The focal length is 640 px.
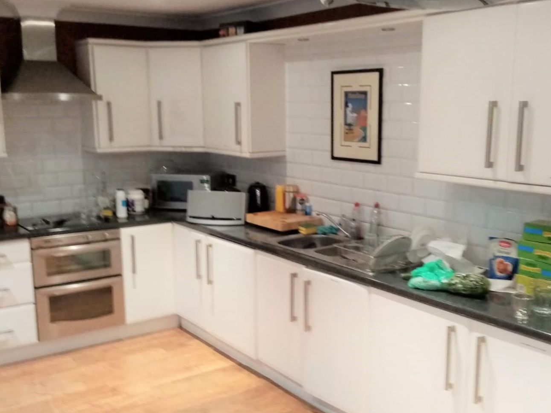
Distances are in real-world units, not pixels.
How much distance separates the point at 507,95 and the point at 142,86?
2.90 meters

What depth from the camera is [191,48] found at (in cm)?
472

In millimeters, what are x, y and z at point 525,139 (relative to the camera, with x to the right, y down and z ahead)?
(1000, -269, 2536)

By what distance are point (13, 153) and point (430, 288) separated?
3212 mm

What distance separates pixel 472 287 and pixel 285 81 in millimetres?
2252

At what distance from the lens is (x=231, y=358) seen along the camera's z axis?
4258mm

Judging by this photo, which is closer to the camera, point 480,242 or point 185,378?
point 480,242

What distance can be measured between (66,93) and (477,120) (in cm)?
276

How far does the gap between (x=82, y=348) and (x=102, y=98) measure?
1.78m

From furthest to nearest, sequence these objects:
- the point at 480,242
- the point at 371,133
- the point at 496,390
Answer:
the point at 371,133, the point at 480,242, the point at 496,390

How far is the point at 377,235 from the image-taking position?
3709mm

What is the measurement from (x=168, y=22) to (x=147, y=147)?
41.2 inches

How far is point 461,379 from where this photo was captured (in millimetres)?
2582

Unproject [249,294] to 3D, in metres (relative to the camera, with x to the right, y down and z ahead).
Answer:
(-0.16, 0.55, 3.90)

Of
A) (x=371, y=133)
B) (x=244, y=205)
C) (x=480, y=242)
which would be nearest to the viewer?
(x=480, y=242)

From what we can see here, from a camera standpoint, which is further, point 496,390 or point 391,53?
point 391,53

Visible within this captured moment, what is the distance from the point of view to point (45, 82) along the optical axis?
432cm

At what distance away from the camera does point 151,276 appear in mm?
4662

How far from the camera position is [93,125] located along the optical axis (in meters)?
4.63

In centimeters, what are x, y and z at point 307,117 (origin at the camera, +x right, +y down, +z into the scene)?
(21, -59, 426)

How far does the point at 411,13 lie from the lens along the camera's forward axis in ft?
9.86

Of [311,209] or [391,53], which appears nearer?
[391,53]

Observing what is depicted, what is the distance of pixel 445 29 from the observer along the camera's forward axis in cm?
282
